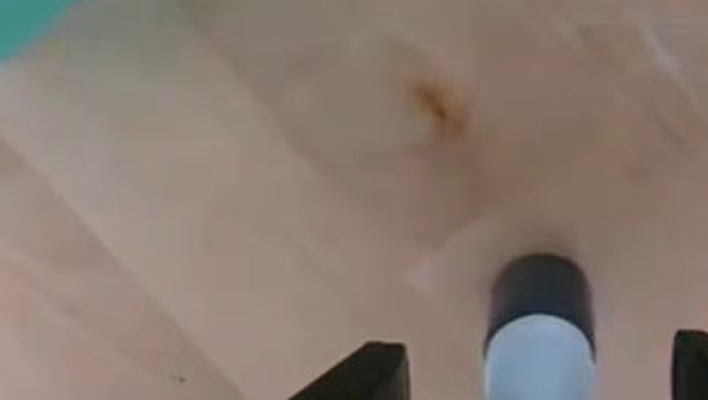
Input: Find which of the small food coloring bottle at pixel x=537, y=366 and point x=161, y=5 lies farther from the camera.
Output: Point x=161, y=5.
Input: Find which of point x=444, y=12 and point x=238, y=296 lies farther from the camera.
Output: Point x=238, y=296.
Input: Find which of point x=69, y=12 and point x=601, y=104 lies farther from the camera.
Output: Point x=69, y=12.
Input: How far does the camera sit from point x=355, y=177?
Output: 0.139 m.
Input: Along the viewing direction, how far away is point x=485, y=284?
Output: 0.137 m.
